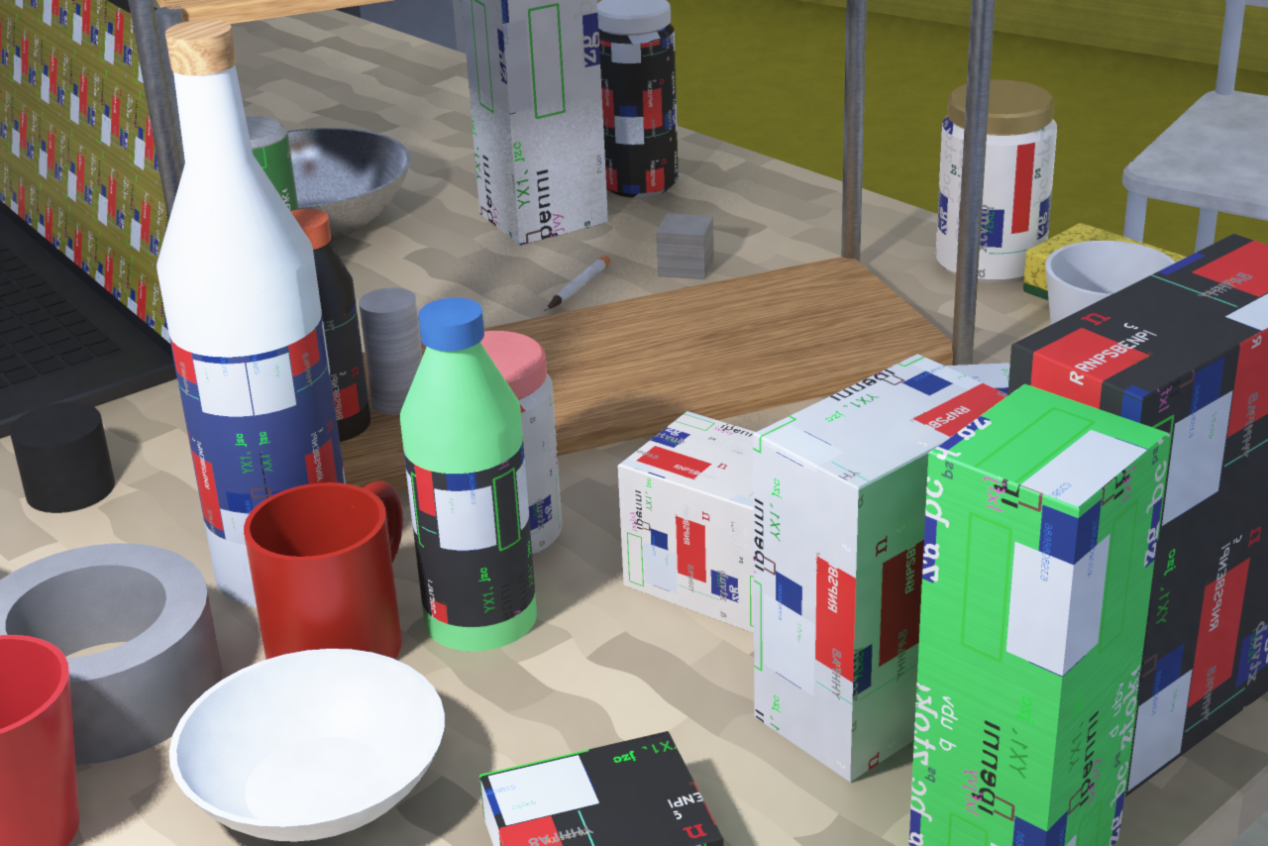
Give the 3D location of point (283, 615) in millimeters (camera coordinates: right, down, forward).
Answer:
(-169, 93, 876)

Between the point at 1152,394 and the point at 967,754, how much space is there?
0.529 feet

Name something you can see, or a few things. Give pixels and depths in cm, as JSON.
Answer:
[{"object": "cylinder", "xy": [390, 346], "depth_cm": 108.5}, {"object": "mug", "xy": [330, 583], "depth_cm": 86.5}]

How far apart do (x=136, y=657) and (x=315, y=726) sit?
0.089 m

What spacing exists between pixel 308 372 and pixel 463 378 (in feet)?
0.320

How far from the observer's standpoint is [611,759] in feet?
2.634

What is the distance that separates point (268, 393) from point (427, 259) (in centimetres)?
44.7

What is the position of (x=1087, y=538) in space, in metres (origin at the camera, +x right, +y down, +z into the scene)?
(0.163, 0.041, 0.653)

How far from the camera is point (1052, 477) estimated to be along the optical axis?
657 mm

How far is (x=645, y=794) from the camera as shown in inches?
30.78

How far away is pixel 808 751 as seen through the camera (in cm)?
83.8

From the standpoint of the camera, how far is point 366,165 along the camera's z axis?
1424 millimetres

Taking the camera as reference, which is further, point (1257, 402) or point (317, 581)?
point (317, 581)

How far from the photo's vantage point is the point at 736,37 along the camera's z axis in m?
4.679

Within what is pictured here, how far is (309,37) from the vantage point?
1.791m

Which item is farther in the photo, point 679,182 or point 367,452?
point 679,182

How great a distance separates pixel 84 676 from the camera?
834 mm

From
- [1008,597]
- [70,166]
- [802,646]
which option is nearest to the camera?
[1008,597]
